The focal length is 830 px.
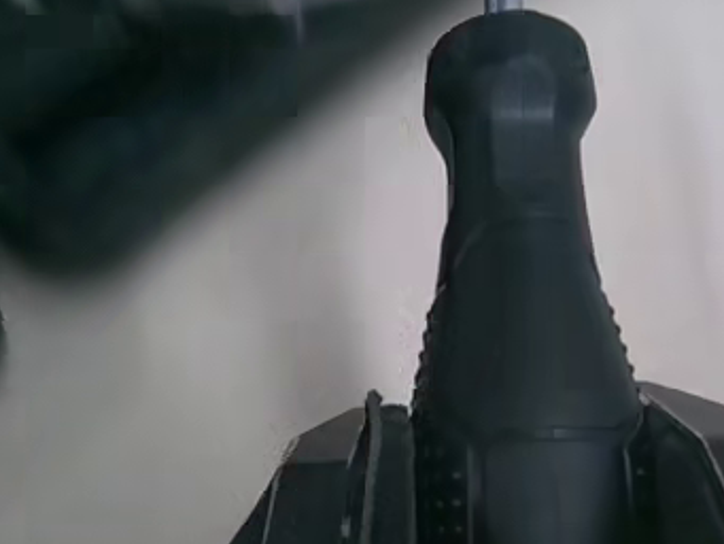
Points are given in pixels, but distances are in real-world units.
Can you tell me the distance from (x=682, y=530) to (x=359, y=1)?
0.603 feet

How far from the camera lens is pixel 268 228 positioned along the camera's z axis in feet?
0.682

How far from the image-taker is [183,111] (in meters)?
0.201

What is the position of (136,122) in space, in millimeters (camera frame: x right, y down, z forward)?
(-49, -33, 196)

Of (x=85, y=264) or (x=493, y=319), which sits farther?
(x=85, y=264)

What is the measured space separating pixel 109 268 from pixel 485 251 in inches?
4.77

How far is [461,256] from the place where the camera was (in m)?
0.090

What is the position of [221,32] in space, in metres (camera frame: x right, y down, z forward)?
(-0.034, -0.058, 0.216)

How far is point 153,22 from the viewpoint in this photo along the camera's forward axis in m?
0.213

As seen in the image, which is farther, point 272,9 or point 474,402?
point 272,9

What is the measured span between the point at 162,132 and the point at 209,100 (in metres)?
0.015

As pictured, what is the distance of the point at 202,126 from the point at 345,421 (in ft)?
0.430

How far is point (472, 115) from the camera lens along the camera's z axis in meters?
0.097

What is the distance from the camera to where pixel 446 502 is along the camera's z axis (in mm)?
78

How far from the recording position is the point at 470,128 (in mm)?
96

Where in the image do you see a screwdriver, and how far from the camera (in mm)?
(523, 268), 86 mm

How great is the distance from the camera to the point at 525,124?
9.5cm
